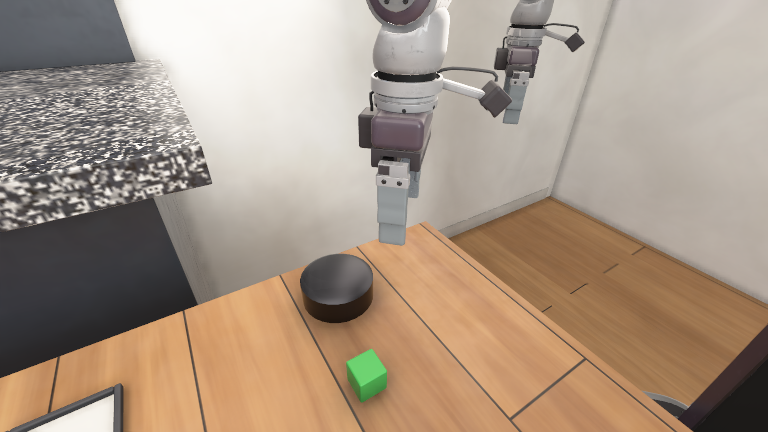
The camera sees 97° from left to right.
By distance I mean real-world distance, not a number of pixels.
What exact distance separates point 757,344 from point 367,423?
77.8 cm

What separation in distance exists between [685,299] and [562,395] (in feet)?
5.444

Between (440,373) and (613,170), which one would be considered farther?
(613,170)

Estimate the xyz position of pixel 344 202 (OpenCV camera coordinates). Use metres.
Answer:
(-0.157, -0.054, 1.372)

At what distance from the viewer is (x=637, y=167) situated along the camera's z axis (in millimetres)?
1775

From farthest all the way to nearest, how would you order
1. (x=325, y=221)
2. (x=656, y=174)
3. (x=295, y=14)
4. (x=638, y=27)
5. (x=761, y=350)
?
(x=656, y=174) > (x=638, y=27) > (x=325, y=221) > (x=295, y=14) > (x=761, y=350)

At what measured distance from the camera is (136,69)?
2.397 ft

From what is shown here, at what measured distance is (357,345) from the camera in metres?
0.383

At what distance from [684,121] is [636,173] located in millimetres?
312

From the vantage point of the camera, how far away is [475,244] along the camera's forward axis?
1.825m

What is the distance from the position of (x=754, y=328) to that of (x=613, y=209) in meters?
0.764

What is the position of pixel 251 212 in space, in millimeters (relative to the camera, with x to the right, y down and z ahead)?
(-453, -12, 1177)

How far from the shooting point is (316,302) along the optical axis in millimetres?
394

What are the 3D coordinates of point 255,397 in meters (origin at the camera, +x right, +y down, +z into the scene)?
(-0.124, 0.176, 0.333)

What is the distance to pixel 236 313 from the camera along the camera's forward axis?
418 mm

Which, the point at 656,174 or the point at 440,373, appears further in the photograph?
the point at 656,174

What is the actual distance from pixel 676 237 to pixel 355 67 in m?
1.762

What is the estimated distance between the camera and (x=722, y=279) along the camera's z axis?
1.607 m

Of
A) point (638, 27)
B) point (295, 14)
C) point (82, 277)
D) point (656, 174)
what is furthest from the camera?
point (656, 174)

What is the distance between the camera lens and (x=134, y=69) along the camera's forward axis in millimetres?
730

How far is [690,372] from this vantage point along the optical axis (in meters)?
1.227

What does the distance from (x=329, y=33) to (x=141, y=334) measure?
0.943 metres

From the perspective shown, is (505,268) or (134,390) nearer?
(134,390)
